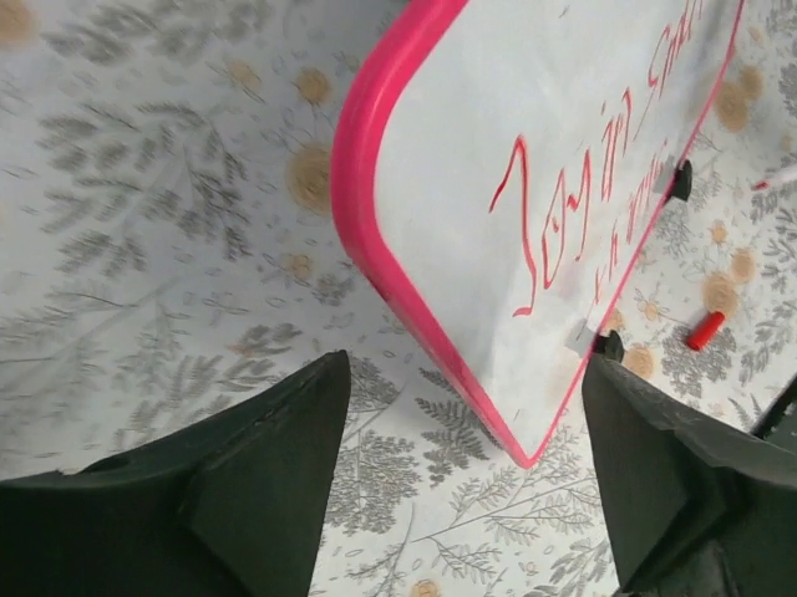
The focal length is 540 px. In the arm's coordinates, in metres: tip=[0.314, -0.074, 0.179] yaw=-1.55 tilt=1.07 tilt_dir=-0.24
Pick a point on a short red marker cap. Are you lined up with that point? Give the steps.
Short red marker cap: pixel (697, 341)
Where the gripper would land if it went straight down: (460, 371)
Error right in the picture ≈ 0.274 m
Error up in the picture ≈ 0.026 m
Picture right, in the arm's axes = (cos(yaw), sin(yaw)) = (cos(-1.55), sin(-1.55)) = (0.021, -1.000)
Picture up, in the arm's axes = (-sin(yaw), cos(yaw)) = (1.000, 0.021)
Move = error right × picture right + error up × picture up = 0.274 × (0.021, -1.000) + 0.026 × (1.000, 0.021) = (0.032, -0.273) m
New position = tip + move = (0.314, -0.074) + (0.032, -0.273) = (0.346, -0.347) m
Distance to move = √(0.032² + (-0.273)²) = 0.275 m
Lined up (within 0.02 m)? 0.275 ≥ 0.02, so no
